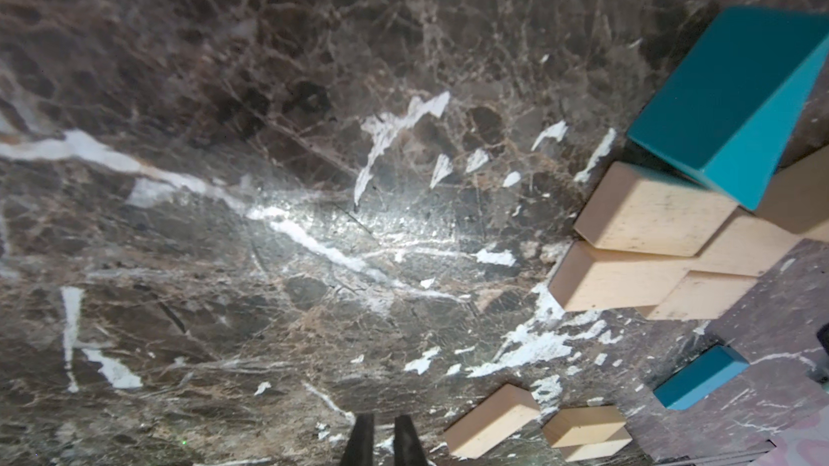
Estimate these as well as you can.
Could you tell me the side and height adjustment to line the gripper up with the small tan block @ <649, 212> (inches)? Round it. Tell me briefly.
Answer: Correction is 4 inches right and 2 inches up.
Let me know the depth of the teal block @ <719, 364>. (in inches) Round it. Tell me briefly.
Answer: It's 10 inches away.
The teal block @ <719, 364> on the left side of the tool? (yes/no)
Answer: No.
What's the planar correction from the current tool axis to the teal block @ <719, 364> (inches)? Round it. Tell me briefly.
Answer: The gripper should go 10 inches right and 4 inches down.
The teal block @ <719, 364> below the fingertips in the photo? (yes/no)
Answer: No.
